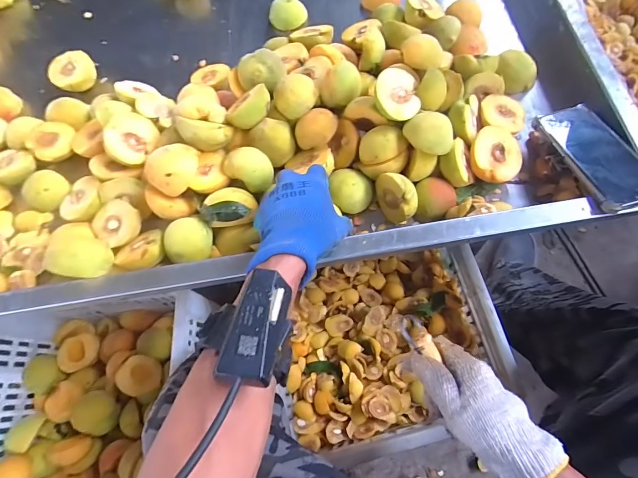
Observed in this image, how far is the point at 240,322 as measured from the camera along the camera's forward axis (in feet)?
0.744

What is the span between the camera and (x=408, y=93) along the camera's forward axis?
419 millimetres

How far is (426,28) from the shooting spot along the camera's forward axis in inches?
20.83

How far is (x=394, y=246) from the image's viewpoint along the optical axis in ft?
1.275

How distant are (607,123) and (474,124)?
0.158m

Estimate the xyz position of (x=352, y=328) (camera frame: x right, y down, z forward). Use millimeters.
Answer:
(63, 160, 633)

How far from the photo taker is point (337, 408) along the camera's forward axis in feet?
1.875

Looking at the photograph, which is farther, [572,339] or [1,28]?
[1,28]

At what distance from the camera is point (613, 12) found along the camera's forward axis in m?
0.727

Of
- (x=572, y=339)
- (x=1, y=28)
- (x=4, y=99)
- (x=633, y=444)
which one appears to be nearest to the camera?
(x=633, y=444)

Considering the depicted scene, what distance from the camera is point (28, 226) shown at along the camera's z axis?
1.748ft

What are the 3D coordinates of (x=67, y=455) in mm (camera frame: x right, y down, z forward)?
(-407, 356, 632)

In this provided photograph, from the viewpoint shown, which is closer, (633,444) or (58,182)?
(633,444)

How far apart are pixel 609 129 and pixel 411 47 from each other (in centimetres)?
27.1

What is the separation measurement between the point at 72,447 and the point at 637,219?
1.302 metres

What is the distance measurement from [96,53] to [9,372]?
0.574m

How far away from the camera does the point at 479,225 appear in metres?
0.384

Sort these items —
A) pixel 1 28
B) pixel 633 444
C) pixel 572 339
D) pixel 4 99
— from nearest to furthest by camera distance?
pixel 633 444, pixel 572 339, pixel 4 99, pixel 1 28

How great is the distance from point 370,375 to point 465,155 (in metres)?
0.379

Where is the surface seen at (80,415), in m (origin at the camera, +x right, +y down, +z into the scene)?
(-0.394, 0.297, 0.645)

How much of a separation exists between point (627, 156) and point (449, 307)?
0.332m

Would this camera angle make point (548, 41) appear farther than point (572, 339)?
Yes

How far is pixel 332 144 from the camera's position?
18.70 inches
